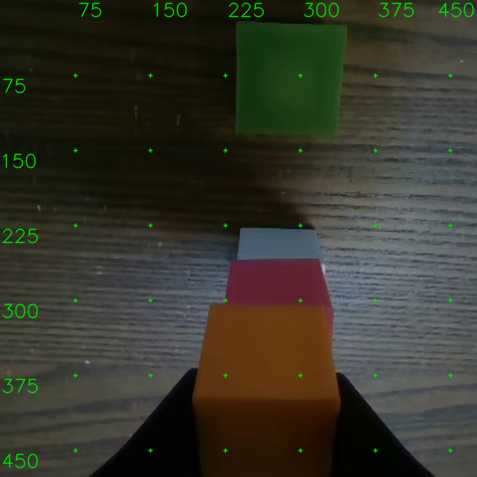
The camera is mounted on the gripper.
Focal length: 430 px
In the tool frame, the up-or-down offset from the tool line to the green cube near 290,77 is 2.5 inches up.
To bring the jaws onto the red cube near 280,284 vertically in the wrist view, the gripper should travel 0.5 inches up.
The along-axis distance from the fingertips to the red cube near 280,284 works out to 1.1 inches.
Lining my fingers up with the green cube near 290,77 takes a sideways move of 0.2 inches right.
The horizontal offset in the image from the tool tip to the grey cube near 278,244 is 0.1 inches right.
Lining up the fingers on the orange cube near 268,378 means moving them 0.1 inches right and 0.7 inches up.
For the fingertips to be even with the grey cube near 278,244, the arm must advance 2.2 inches.
